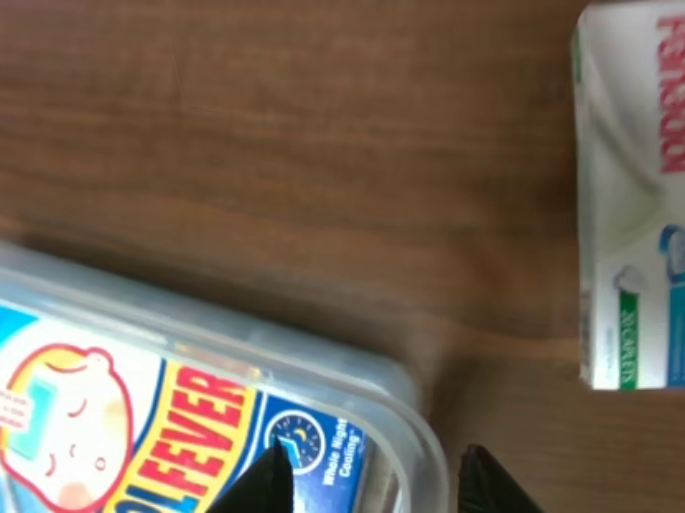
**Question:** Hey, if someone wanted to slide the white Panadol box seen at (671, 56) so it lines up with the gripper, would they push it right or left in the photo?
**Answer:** Left

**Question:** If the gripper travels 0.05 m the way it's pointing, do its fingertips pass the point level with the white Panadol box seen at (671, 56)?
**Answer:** Nope

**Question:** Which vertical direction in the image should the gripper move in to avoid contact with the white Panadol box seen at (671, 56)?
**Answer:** Down

